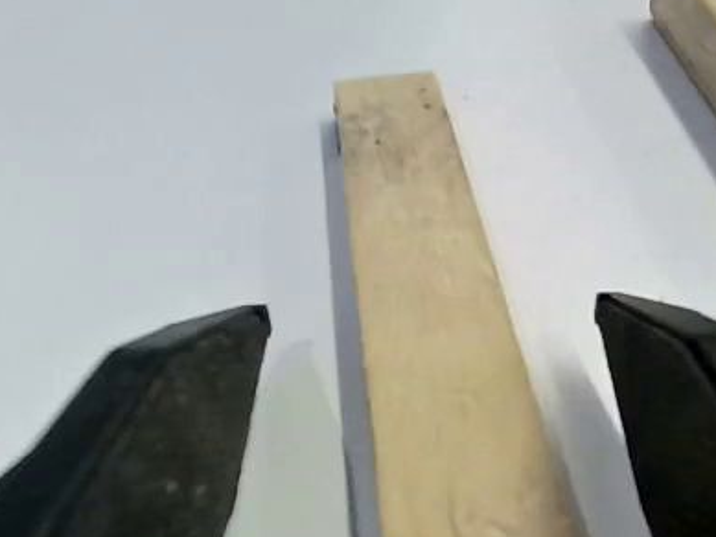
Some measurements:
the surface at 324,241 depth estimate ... 14.3 cm
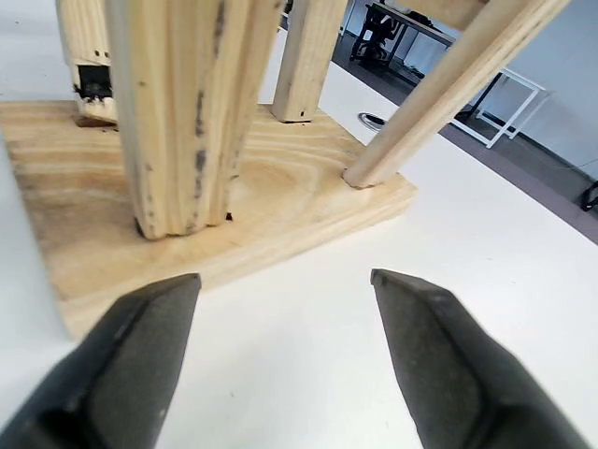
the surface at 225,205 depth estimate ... 14.4 cm
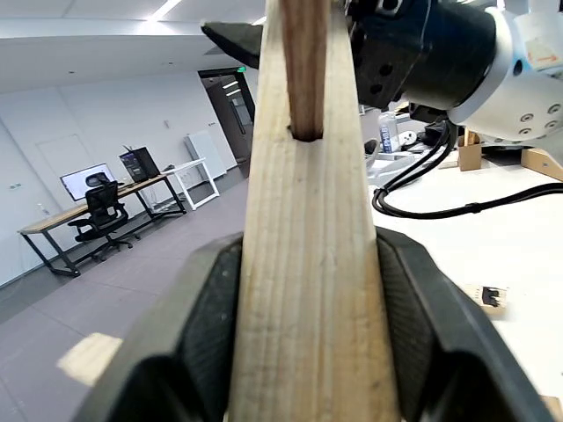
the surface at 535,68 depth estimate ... 15.0 cm
